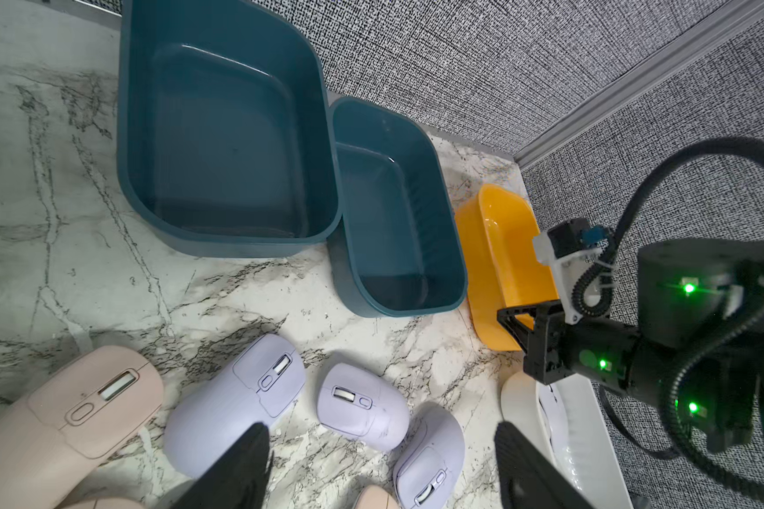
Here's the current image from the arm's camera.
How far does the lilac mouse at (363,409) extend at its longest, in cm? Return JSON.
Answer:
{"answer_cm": 9.4}
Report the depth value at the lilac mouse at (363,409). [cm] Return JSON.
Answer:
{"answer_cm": 26.7}
